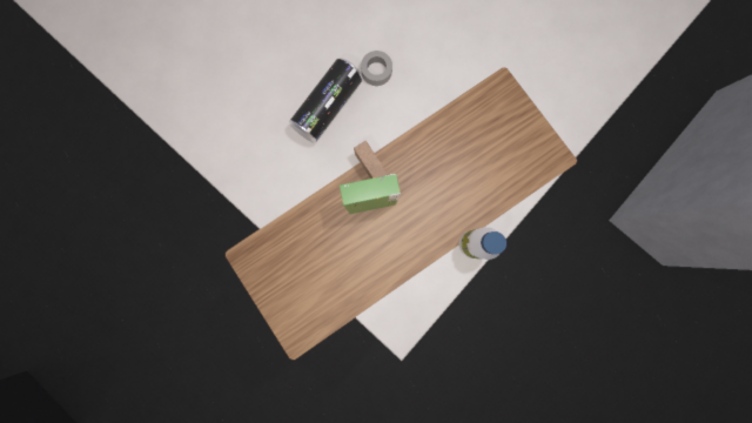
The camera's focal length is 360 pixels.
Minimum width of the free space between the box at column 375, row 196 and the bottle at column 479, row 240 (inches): 4.6 in
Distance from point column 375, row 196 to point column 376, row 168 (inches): 3.6 in
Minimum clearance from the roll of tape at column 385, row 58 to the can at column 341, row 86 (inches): 0.3 in
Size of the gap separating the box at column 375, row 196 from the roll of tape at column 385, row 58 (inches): 7.0 in
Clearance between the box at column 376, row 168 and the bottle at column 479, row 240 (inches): 5.9 in
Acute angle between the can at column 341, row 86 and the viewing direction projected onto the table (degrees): 38 deg
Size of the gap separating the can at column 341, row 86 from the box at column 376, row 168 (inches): 2.3 in
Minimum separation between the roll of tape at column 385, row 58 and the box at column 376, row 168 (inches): 4.3 in
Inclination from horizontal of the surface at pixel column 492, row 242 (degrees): 0 deg
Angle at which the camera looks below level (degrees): 84 deg
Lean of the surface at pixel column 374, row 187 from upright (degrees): 90 deg
